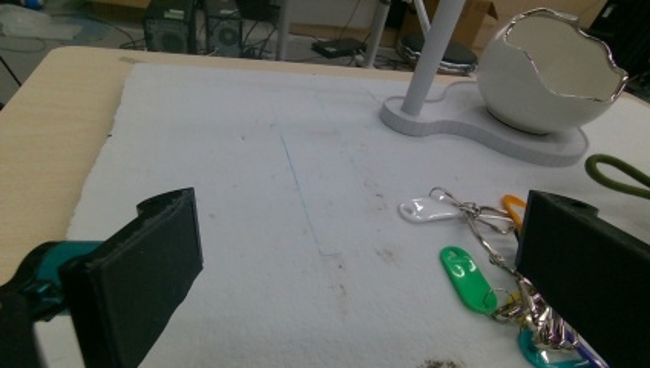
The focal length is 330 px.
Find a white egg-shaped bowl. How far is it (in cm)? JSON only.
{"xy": [534, 101], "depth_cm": 32.1}
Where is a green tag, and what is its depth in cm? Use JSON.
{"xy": [474, 292], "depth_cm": 19.9}
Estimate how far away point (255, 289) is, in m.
0.179
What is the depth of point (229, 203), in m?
0.222
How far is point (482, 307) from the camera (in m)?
0.192
